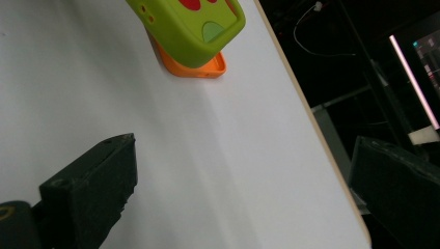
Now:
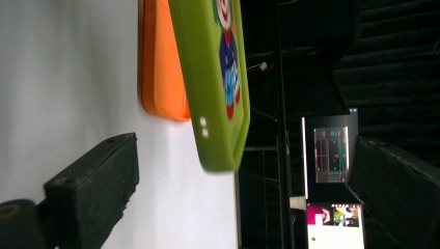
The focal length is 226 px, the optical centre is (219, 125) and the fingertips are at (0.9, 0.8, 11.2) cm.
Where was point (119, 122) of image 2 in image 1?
[148, 90]
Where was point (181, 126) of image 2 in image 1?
[219, 80]
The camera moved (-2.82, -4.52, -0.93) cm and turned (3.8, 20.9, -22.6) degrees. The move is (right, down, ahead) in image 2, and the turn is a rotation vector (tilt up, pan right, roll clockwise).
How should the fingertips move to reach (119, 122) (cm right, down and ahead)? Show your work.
In image 1: (148, 90)
Lens distortion: small
Without the rotation = (148, 90) rotated by (-3.8, -20.9, 22.6) degrees = (66, 53)
Shift in y = 53 − 122 = -69 px
Pixels from centre = 53 − 125 = -72 px
Depth = (focal length × move down − pixels from centre × move ahead) ÷ shift = (226 × (-4.52) − (-72) × (-0.93)) ÷ (-69) = (-1021.52 − 66.96) ÷ (-69) = -1088.48 ÷ (-69) = 15.8 cm
Right of the camera = (x − centre x) × depth ÷ focal length = (119 − 219) × 15.8 ÷ 226 = -7.0 cm
Down from the camera = (y − centre y) × depth ÷ focal length = (122 − 125) × 15.8 ÷ 226 = -0.2 cm
From the fingertips = (right, down, depth) − fingertips = (-7.0, -0.2, 15.8) − (0.9, 0.8, 11.2) = (-7.9, -1.0, 4.6) cm
Would closing now pinch that exact spot? no
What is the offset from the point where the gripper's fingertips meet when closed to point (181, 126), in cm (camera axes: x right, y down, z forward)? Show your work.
In image 1: (219, 80)
Lens distortion: small
Without the rotation = (219, 80) rotated by (-3.8, -20.9, 22.6) degrees = (151, 80)
Shift in y = 80 − 126 = -46 px
Pixels from centre = 80 − 125 = -45 px
Depth = (focal length × move down − pixels from centre × move ahead) ÷ shift = (226 × (-4.52) − (-45) × (-0.93)) ÷ (-46) = (-1021.52 − 41.85) ÷ (-46) = -1063.37 ÷ (-46) = 23.1 cm
Right of the camera = (x − centre x) × depth ÷ focal length = (181 − 219) × 23.1 ÷ 226 = -3.9 cm
Down from the camera = (y − centre y) × depth ÷ focal length = (126 − 125) × 23.1 ÷ 226 = 0.1 cm
From the fingertips = (right, down, depth) − fingertips = (-3.9, 0.1, 23.1) − (0.9, 0.8, 11.2) = (-4.8, -0.7, 11.9) cm
Would closing now pinch that exact spot? no
